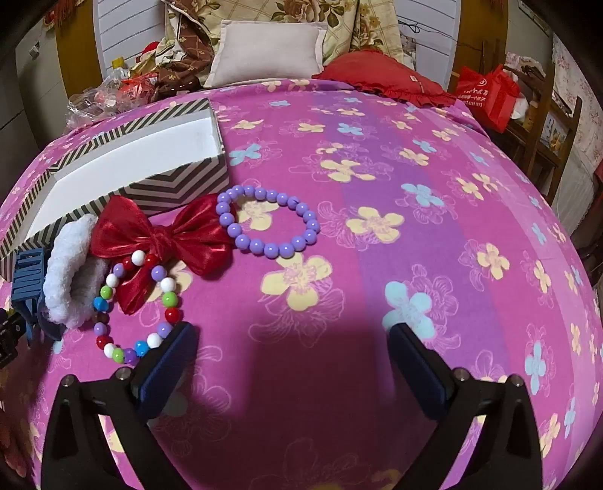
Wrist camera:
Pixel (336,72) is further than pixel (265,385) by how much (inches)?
15.3 inches

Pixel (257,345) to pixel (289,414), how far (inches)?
1.5 inches

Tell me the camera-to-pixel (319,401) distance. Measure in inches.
3.7 inches

